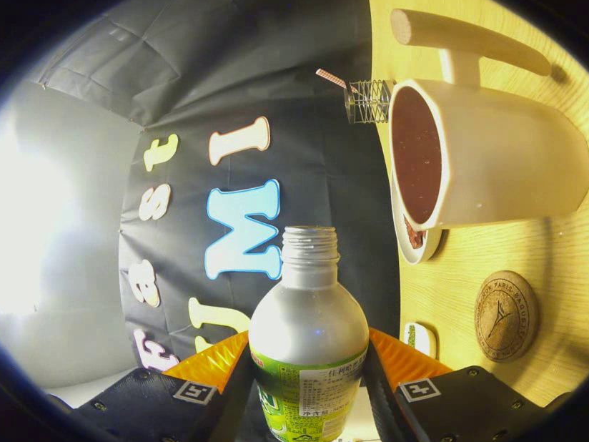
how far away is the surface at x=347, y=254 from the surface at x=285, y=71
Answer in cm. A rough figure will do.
About 83 cm, straight-line.
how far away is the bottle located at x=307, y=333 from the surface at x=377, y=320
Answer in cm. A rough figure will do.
About 57 cm, straight-line.
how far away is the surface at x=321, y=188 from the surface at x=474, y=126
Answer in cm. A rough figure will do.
About 63 cm, straight-line.
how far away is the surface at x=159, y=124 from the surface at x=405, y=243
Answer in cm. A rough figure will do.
About 141 cm, straight-line.
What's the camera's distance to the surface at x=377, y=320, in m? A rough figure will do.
The depth is 0.55 m.
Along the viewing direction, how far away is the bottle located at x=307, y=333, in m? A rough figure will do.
Maybe 0.09 m.
